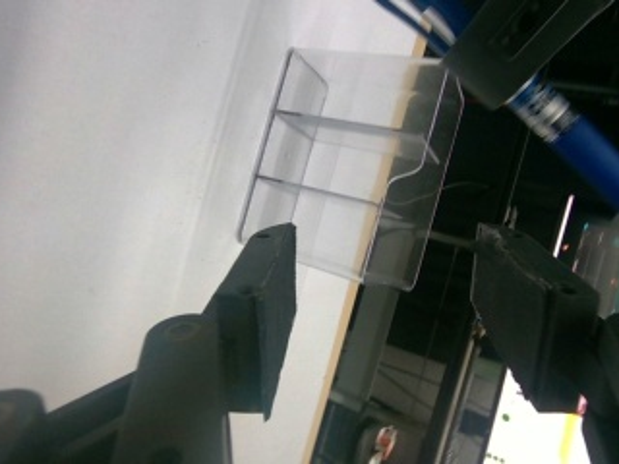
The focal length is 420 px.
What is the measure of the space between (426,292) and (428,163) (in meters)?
1.736

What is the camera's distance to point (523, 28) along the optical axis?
10.6cm

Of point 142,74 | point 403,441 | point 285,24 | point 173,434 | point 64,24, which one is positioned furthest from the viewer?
point 403,441

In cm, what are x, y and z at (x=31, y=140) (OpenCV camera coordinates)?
(-9.4, -3.1, 15.1)

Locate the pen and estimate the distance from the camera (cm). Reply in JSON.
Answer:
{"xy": [587, 145], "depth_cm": 12.1}

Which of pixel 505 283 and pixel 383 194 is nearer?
pixel 505 283

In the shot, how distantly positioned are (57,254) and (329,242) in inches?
4.91

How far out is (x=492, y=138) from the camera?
5.627 feet

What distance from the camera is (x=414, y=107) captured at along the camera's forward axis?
0.218 meters

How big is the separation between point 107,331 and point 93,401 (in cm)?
14.7

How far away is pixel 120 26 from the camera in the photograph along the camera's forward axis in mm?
167

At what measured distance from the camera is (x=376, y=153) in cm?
22.5

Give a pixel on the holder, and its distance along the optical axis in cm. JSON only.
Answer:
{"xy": [354, 165], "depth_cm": 23.0}

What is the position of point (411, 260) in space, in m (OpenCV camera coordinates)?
(0.066, 0.018, 0.269)

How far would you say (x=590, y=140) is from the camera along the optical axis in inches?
4.77

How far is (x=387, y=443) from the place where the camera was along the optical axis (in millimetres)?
1821

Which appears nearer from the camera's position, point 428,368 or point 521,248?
point 521,248

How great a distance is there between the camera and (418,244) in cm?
26.9

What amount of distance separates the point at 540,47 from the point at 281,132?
16.8 cm
